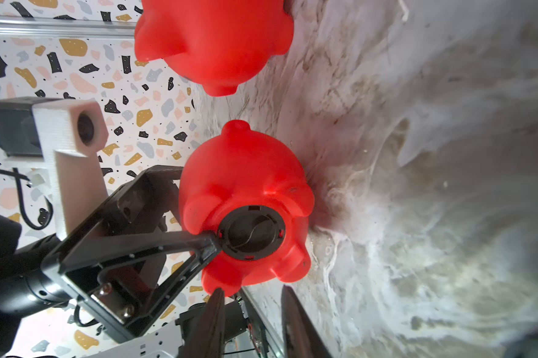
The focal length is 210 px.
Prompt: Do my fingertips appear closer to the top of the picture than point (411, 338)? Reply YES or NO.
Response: YES

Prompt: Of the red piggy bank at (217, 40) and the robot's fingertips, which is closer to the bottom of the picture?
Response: the robot's fingertips

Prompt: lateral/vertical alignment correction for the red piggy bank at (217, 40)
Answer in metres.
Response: 0.023 m to the left and 0.104 m up

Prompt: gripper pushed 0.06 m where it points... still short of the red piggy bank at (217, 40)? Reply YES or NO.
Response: YES

